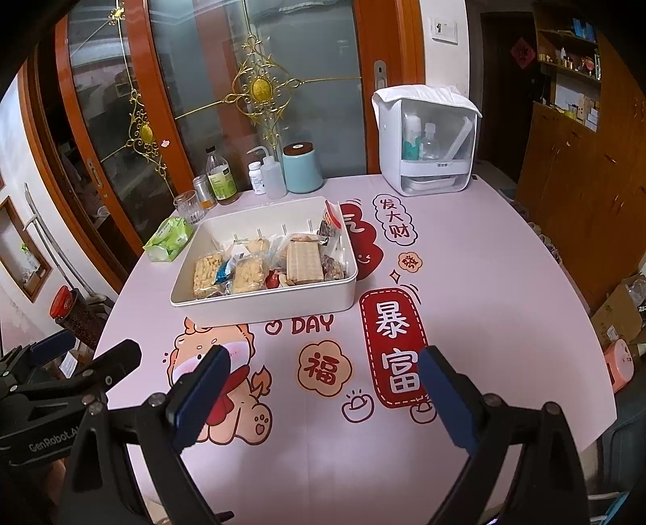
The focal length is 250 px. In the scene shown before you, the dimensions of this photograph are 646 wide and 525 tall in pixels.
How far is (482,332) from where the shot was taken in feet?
1.114

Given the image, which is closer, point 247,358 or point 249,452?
point 249,452

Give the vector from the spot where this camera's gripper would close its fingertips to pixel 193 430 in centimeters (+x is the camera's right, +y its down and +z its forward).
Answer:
(-5.0, 2.1, -5.9)

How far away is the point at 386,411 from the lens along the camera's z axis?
28.8 cm

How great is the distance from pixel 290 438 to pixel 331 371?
0.115 metres

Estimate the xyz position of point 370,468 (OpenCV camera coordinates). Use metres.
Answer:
(0.058, 0.238, 0.238)

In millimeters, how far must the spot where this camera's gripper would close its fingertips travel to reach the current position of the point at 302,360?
245

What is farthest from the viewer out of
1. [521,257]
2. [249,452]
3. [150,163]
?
[150,163]

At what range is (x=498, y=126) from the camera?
1.867 metres

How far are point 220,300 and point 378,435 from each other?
11.55 inches

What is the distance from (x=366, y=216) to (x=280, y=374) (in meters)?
0.412

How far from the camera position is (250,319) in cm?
39.5

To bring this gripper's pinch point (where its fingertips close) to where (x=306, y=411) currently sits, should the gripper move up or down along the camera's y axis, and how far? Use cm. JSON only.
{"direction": "down", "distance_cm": 14.5}

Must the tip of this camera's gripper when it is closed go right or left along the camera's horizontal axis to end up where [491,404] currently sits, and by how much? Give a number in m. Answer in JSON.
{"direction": "right", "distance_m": 0.059}

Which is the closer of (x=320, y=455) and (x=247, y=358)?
(x=320, y=455)

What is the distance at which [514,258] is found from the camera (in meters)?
0.433

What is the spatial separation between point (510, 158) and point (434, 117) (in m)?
2.477

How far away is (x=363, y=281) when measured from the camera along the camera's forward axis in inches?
17.53

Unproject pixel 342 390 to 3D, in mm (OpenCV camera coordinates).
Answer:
(25, 156, 318)

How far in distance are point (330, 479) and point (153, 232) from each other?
1.145m

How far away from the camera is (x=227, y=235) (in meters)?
0.537

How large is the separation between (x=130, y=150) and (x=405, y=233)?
992mm

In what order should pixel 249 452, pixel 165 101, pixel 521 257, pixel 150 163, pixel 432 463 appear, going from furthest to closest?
pixel 150 163, pixel 165 101, pixel 521 257, pixel 249 452, pixel 432 463

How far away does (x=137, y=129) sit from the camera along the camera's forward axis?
0.570 m

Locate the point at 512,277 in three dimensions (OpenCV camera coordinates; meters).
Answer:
(0.389, -0.002, 0.401)

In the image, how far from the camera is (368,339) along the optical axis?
0.368 metres

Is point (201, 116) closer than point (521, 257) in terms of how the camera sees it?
No
